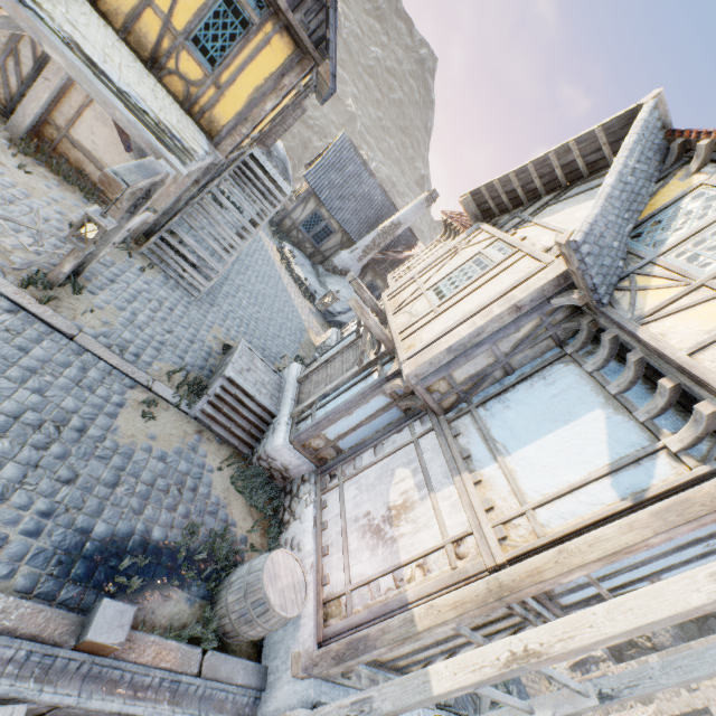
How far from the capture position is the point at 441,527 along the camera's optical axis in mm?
5250

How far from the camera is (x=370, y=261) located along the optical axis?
20953 mm

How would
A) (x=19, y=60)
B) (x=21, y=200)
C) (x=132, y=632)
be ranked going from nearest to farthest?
(x=132, y=632), (x=21, y=200), (x=19, y=60)

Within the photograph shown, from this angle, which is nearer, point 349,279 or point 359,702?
point 359,702

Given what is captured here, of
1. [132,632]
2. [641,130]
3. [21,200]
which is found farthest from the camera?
[21,200]

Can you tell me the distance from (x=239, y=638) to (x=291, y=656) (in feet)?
2.57

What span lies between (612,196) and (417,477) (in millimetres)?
5288

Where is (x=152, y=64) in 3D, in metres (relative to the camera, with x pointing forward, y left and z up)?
(7.47, 4.28, 6.13)

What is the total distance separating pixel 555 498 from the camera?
4.55 m

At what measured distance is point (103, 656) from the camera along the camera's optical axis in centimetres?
399

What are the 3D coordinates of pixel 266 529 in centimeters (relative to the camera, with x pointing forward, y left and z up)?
(705, 179, -338)

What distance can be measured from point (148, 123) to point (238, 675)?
8.54 m

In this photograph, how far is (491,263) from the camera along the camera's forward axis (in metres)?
6.99

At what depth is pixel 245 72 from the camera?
25.2 ft

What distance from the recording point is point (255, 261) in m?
14.9

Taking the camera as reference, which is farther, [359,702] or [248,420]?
[248,420]

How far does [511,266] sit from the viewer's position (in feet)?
21.1

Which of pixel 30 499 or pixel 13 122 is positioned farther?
pixel 13 122

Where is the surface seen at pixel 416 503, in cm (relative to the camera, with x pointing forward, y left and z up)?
(580, -95, -237)

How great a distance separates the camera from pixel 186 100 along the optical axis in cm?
785

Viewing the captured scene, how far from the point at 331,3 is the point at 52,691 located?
1056cm

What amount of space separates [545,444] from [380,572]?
308cm

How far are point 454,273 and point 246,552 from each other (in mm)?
6696
